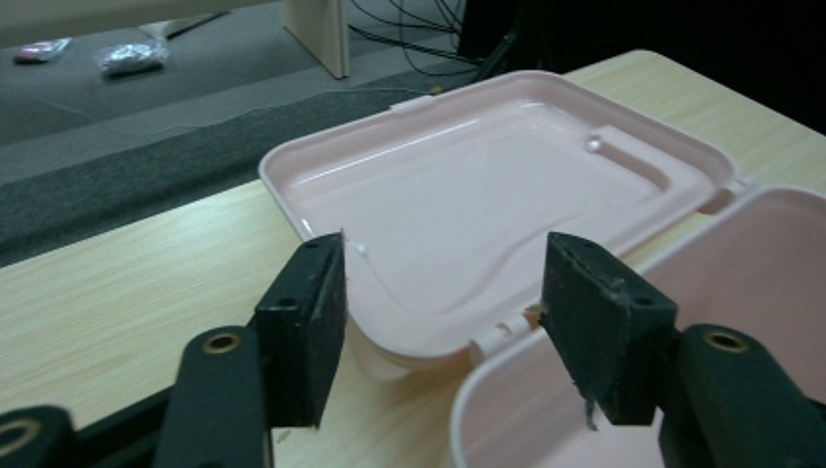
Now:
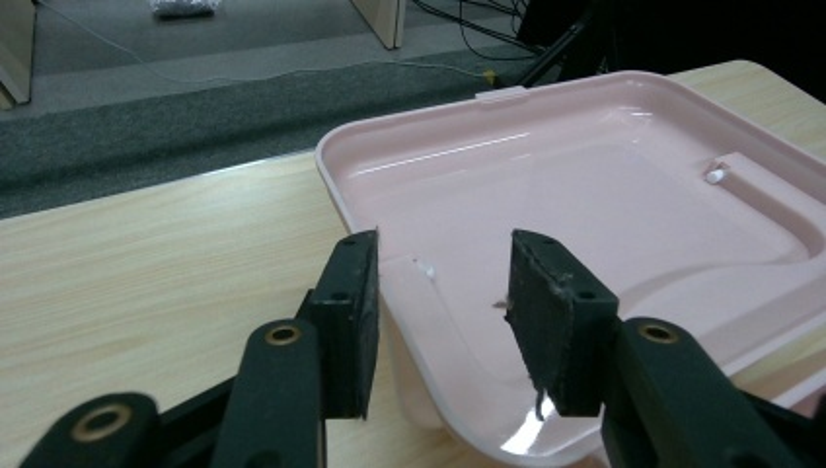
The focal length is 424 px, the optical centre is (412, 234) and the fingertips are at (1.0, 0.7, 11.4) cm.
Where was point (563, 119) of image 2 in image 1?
[471, 117]
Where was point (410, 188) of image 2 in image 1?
[345, 189]
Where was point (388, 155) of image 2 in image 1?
[323, 165]
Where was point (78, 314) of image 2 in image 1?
[71, 342]
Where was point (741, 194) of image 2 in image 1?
[613, 157]
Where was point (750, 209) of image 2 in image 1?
[623, 169]
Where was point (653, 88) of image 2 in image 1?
[540, 83]
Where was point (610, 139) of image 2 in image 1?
[513, 128]
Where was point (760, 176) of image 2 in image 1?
[626, 141]
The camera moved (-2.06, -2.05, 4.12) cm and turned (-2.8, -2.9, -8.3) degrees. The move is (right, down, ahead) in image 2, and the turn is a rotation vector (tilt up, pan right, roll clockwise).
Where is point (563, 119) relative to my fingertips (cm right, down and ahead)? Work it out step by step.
In image 1: (471, 117)
Lens distortion: small
Corrected for the turn = (471, 117) rotated by (2.8, 2.9, 8.3) degrees = (512, 105)
Shift in x = 512 - 563 = -51 px
Pixels from centre = 512 - 412 = 100 px
Depth = (focal length × move right - pixels from centre × move ahead) / shift = (424 × (-2.06) - 100 × 4.12) / (-51) = (-873.44 - 412) / (-51) = -1285.44 / (-51) = 25.2 cm
Right of the camera = (x - centre x) × depth / focal length = (563 - 412) × 25.2 / 424 = 9.0 cm
Down from the camera = (y - centre y) × depth / focal length = (119 - 234) × 25.2 / 424 = -6.8 cm
From the fingertips = (right, down, depth) - fingertips = (9.0, -6.8, 25.2) - (1.0, 0.7, 11.4) = (8.0, -7.5, 13.8) cm
If I closed now, would that point be between the fingertips? no
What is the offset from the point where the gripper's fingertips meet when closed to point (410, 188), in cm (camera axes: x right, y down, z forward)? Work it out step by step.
In image 1: (345, 189)
Lens distortion: small
Corrected for the turn = (345, 189) rotated by (2.8, 2.9, 8.3) degrees = (375, 161)
Shift in x = 375 - 410 = -35 px
Pixels from centre = 375 - 412 = -37 px
Depth = (focal length × move right - pixels from centre × move ahead) / shift = (424 × (-2.06) - (-37) × 4.12) / (-35) = (-873.44 - (-152.44)) / (-35) = -721 / (-35) = 20.6 cm
Right of the camera = (x - centre x) × depth / focal length = (410 - 412) × 20.6 / 424 = -0.1 cm
Down from the camera = (y - centre y) × depth / focal length = (188 - 234) × 20.6 / 424 = -2.2 cm
From the fingertips = (right, down, depth) - fingertips = (-0.1, -2.2, 20.6) - (1.0, 0.7, 11.4) = (-1.1, -2.9, 9.2) cm
If I closed now, would that point be between the fingertips? no
